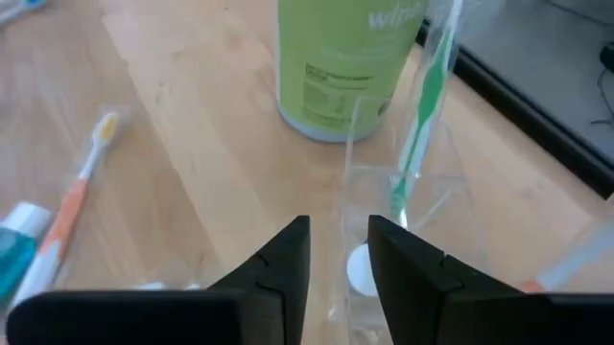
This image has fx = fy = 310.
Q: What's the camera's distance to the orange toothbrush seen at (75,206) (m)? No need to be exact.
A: approximately 0.23 meters
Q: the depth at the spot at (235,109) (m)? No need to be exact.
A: approximately 0.29 meters
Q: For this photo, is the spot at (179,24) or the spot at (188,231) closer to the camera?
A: the spot at (188,231)
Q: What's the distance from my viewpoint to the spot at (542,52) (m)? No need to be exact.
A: approximately 1.80 meters
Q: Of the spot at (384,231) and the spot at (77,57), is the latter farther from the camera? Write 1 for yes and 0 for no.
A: 1
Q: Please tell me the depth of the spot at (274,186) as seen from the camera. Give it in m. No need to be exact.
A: approximately 0.25 meters
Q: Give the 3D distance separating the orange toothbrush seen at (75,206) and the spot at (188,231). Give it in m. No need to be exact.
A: approximately 0.09 meters
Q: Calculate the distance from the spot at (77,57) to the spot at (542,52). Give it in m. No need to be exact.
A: approximately 2.26 meters
